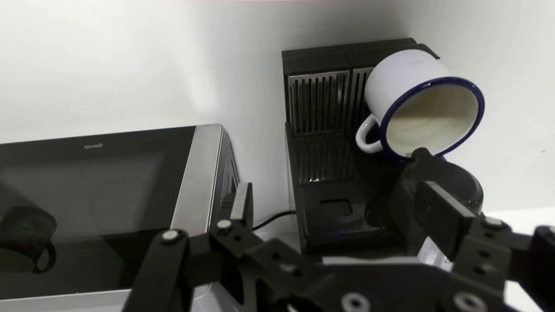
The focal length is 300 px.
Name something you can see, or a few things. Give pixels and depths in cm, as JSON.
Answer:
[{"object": "tray", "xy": [318, 103], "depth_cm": 34.7}]

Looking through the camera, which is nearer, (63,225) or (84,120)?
(63,225)

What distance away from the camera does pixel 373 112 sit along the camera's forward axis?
0.31 meters

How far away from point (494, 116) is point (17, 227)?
65.3 centimetres

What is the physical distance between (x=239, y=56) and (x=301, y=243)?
24.7 cm

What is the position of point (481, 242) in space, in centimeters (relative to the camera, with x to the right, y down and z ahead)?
(6.5, 2.7, 9.3)

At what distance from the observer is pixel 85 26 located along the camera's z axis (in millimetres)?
352

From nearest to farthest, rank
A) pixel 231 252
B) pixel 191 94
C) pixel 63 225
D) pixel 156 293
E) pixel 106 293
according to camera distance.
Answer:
pixel 156 293 → pixel 231 252 → pixel 106 293 → pixel 63 225 → pixel 191 94

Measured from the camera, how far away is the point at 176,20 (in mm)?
353

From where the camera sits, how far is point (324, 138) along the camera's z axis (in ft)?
1.22

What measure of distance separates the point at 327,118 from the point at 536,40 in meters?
0.30

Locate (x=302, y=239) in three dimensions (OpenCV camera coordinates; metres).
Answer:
(0.027, 0.077, 0.272)

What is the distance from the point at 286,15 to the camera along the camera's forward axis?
1.161 feet

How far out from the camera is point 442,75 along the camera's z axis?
0.819ft

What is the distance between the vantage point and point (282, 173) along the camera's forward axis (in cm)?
52.3

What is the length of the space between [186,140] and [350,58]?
0.776 ft

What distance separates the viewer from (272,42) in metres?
0.37

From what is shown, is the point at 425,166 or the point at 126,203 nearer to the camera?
the point at 425,166
